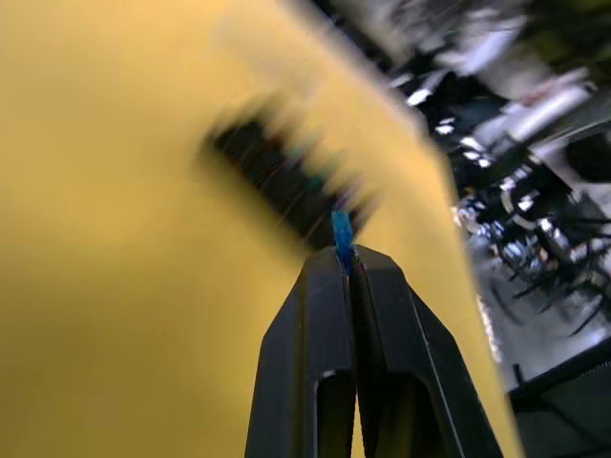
> What depth does the camera see point x=317, y=233 at? Answer in centimeters. Roughly is fine. Don't use digits.
Nineteen centimetres.
> Depth ordering question: point x=271, y=361 in front of point x=455, y=216 relative to the camera?
Yes.
> What distance is point x=297, y=168 from the camera at? Answer in centimeters. Roughly is fine. Don't use digits.
Twenty centimetres.
> Quick check: how far is point x=268, y=174 from point x=455, y=216? Answer in centimeters. Roughly is fine. Don't use digits.
Twenty-eight centimetres.
> depth of point x=600, y=359
Answer in centimeters. Roughly is fine. Don't use digits.
Fifty-two centimetres.
> depth from camera for point x=229, y=156
Answer in centimeters. Roughly is fine. Don't use digits.
Nineteen centimetres.
> Please report the distance between the lens and point x=268, y=174. Answer in centimeters. Roughly is fine. Don't use digits.
Nineteen centimetres.
